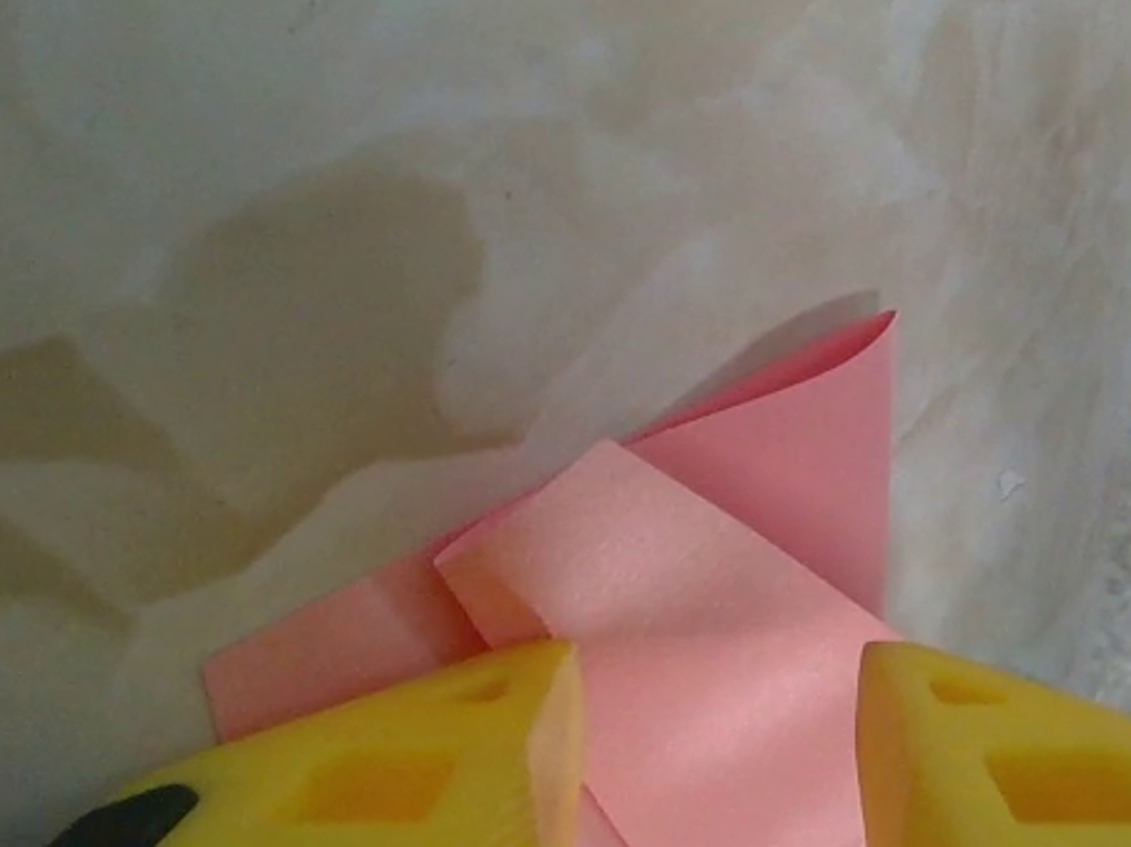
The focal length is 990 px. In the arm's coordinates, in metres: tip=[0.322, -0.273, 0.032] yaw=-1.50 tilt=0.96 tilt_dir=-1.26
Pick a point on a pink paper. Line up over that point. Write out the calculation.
Pink paper: pixel (718, 645)
Spot straight below the gripper: (604, 637)
Gap right in the picture ≈ 0.018 m
Gap up in the picture ≈ -0.009 m
Picture right, in the arm's axes = (cos(yaw), sin(yaw)) = (cos(-1.50), sin(-1.50)) = (0.071, -0.997)
Picture up, in the arm's axes = (-sin(yaw), cos(yaw)) = (0.997, 0.071)
Move = gap right × picture right + gap up × picture up = 0.018 × (0.071, -0.997) + (-0.009) × (0.997, 0.071) = (-0.008, -0.019) m
New position = tip + move = (0.322, -0.273) + (-0.008, -0.019) = (0.314, -0.292) m
Distance to move = √((-0.008)² + (-0.019)²) = 0.021 m
Lined up before moving (within 0.02 m)? 0.021 ≥ 0.02, so no
